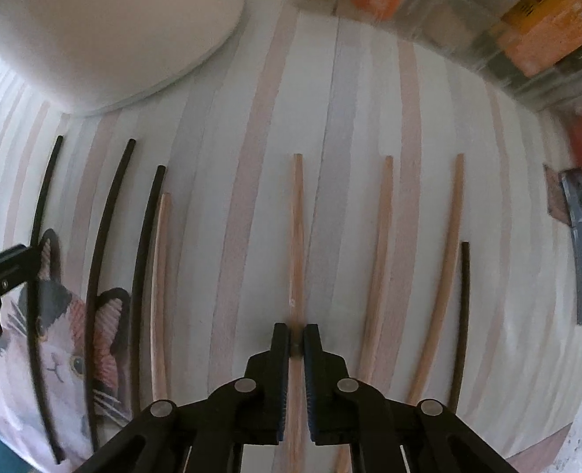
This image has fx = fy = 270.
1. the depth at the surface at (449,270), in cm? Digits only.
12.9
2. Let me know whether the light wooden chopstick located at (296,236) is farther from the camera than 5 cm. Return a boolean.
true
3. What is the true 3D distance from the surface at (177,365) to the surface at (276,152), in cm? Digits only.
11.4
